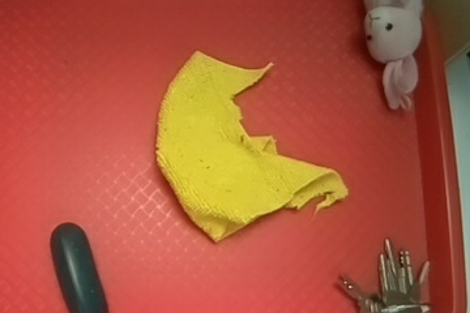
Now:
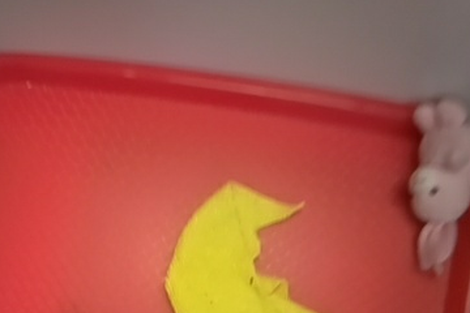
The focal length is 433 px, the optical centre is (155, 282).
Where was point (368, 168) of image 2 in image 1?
[321, 26]
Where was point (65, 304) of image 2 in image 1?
[50, 210]
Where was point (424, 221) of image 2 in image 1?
[385, 61]
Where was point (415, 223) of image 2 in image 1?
[376, 67]
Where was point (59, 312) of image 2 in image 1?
[45, 220]
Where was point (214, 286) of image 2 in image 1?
[207, 151]
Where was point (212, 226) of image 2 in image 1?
[189, 95]
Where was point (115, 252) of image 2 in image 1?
[92, 147]
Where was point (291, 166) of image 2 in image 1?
[250, 33]
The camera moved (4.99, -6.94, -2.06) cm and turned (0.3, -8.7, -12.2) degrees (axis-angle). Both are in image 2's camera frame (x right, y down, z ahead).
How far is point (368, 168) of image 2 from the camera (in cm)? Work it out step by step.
Match in image 1: (321, 26)
Lens distortion: too large to triangulate
Depth ~ 29.5 cm
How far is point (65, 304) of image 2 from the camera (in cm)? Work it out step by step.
Match in image 1: (50, 210)
Lens distortion: small
Without the rotation = (50, 210) rotated by (-0.3, 8.7, 12.2) degrees = (134, 201)
Shift in y = 201 - 304 = -103 px
Pixels from centre = 201 - 282 = -81 px
Depth = (focal length * move down - pixels from centre * move ahead) / shift = (433 * (-6.94) - (-81) * (-2.06)) / (-103) = (-3005.02 - 166.86) / (-103) = -3171.88 / (-103) = 30.8 cm
